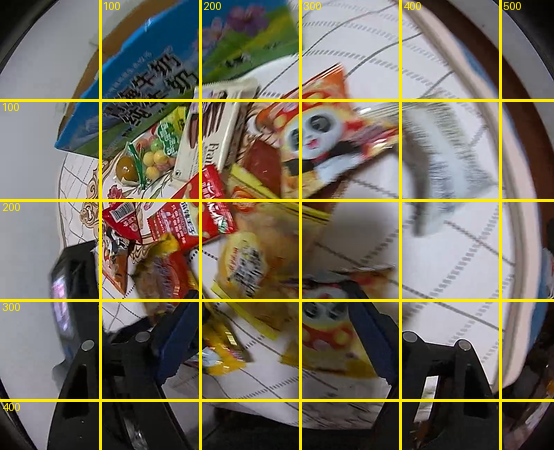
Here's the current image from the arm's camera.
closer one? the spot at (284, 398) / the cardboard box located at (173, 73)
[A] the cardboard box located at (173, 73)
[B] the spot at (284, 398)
[A] the cardboard box located at (173, 73)
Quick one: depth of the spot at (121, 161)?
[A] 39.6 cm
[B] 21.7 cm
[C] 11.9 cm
[B] 21.7 cm
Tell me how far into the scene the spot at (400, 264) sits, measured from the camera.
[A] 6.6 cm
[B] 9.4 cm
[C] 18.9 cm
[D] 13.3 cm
[D] 13.3 cm
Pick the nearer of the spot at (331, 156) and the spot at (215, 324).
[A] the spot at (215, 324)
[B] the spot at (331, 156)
[B] the spot at (331, 156)
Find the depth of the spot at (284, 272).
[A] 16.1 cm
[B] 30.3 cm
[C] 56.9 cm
[A] 16.1 cm
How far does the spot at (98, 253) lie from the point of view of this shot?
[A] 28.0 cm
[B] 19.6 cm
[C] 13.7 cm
[A] 28.0 cm
